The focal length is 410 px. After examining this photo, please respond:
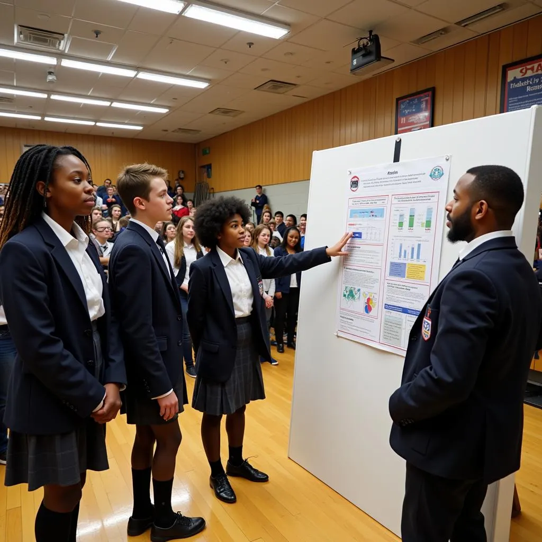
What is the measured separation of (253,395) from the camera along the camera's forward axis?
94.7 inches

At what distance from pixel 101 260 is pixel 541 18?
5.98 meters

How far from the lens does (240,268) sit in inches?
91.8

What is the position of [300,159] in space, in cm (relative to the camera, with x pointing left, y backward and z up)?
(-67, -951, 257)

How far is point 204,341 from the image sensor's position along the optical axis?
7.25 ft

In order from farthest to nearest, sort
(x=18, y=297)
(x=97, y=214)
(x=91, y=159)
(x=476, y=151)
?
(x=91, y=159)
(x=97, y=214)
(x=476, y=151)
(x=18, y=297)

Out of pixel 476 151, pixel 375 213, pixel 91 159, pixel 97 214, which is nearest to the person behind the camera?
pixel 476 151

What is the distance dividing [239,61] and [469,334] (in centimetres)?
678

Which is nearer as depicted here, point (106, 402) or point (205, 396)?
point (106, 402)

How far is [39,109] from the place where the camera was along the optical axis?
32.2 feet

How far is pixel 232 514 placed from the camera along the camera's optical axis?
85.7 inches

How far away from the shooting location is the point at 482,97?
5.86m

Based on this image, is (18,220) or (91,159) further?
(91,159)

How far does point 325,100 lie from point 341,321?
7547 millimetres

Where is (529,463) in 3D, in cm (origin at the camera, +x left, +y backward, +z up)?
(-169, -270, -126)

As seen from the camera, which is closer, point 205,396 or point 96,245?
point 96,245

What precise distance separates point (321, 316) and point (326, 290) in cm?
16

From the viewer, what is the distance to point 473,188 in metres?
1.31

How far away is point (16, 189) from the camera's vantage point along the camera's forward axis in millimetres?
1399

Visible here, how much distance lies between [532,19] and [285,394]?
5575 millimetres

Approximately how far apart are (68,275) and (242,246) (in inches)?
43.5

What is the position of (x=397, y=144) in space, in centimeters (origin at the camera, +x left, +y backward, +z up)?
(-62, -204, 62)

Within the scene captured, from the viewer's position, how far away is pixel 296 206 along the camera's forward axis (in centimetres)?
961
